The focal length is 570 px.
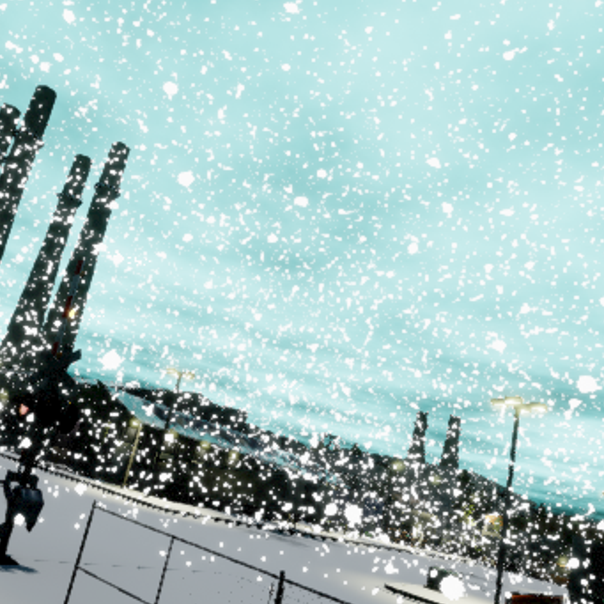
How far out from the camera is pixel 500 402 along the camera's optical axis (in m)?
30.4

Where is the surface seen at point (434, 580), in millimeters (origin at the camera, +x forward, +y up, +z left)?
(31043, -14868, -6726)

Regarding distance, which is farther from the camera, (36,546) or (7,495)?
(36,546)

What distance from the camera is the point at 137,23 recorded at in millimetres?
14369

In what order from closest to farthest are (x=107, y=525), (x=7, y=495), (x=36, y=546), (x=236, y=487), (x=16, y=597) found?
(x=16, y=597)
(x=7, y=495)
(x=36, y=546)
(x=107, y=525)
(x=236, y=487)

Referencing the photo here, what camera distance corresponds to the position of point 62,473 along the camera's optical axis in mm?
42653

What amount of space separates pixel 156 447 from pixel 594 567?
36.0 metres

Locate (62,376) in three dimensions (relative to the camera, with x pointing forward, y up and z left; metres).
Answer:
(12.82, -1.82, 5.79)

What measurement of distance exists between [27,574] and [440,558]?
70.2 metres

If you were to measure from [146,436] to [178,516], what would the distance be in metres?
17.5

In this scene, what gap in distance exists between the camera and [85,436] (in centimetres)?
4698

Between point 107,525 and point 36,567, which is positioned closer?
point 36,567

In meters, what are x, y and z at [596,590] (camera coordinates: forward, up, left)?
(39.91, -19.07, -18.74)

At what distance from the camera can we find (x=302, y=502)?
151ft

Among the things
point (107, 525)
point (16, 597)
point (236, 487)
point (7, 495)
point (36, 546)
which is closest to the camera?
point (16, 597)

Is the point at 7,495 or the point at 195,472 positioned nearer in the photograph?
the point at 7,495

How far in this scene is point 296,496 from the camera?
150ft

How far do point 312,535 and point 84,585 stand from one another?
4198 centimetres

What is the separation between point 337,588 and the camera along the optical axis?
23.8m

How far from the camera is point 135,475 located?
51224mm

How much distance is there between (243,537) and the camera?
1346 inches

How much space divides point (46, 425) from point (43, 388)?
53.7 inches

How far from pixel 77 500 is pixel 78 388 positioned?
892 inches
